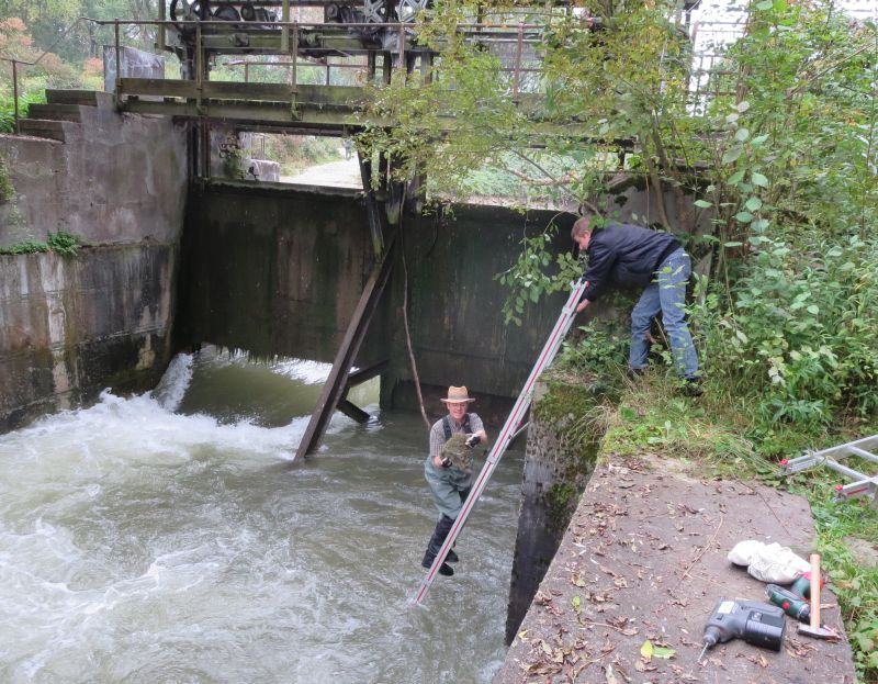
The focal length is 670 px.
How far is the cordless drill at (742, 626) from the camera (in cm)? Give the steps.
Opposite edges: (703, 631), (785, 621)
True size across the view ≈ 31.2 cm
Size in the image = √((785 - 703)² + (631 - 621)²) = 83 px
Depth = focal length · true size / size in the image = 670 · 31.2 / 83 = 251.9 cm
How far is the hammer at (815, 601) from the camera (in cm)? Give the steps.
Opposite edges: (812, 553), (833, 639)
True size across the view ≈ 33.5 cm
Size in the image = √((833 - 812)² + (639 - 553)²) = 89 px
Depth = focal length · true size / size in the image = 670 · 33.5 / 89 = 252.2 cm
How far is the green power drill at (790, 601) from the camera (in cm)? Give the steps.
Opposite edges: (766, 589), (809, 616)
True size across the view ≈ 20.5 cm
Size in the image = √((809 - 766)² + (616 - 589)²) = 51 px
Depth = focal length · true size / size in the image = 670 · 20.5 / 51 = 269.3 cm
